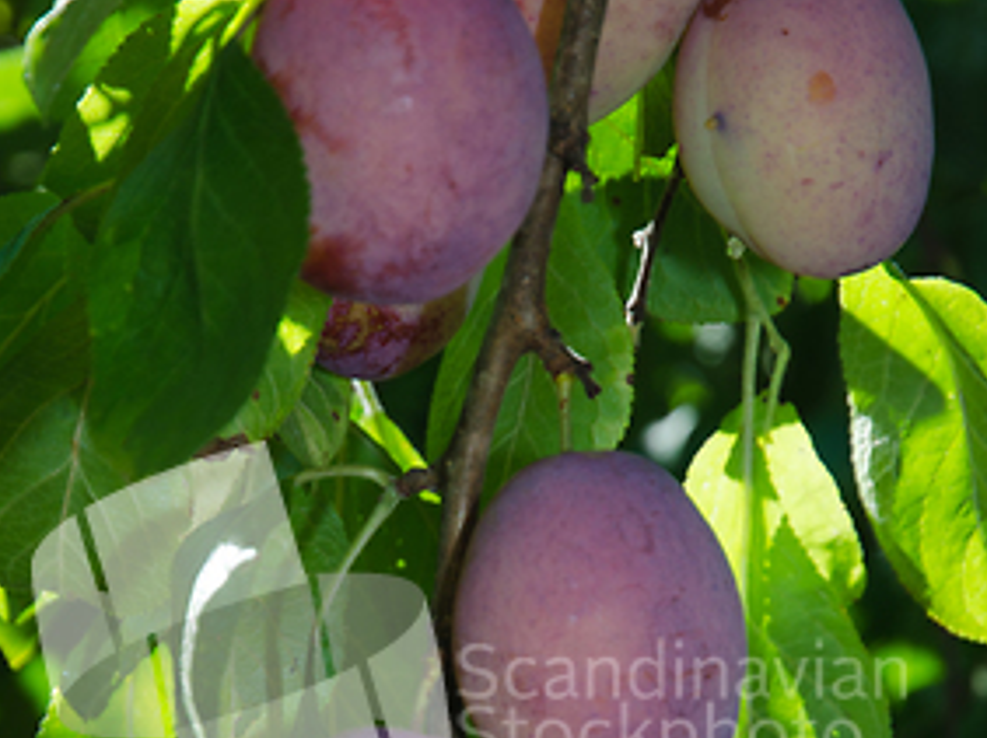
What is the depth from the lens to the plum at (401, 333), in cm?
49.9
